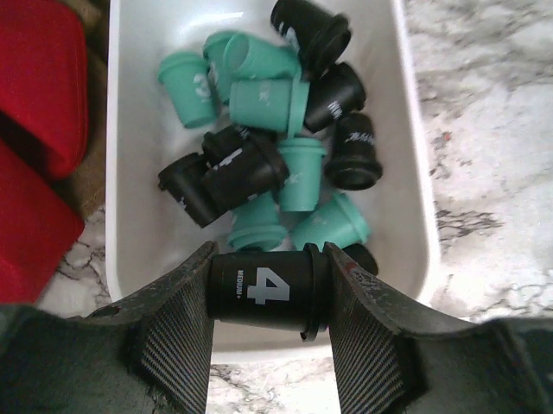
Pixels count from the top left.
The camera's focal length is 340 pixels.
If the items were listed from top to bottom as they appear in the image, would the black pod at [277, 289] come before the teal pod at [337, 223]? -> no
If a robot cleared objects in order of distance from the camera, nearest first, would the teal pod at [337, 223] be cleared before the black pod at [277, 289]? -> no
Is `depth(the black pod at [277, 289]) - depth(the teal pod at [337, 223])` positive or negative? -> negative
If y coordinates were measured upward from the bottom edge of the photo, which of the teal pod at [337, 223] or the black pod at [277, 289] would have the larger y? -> the teal pod
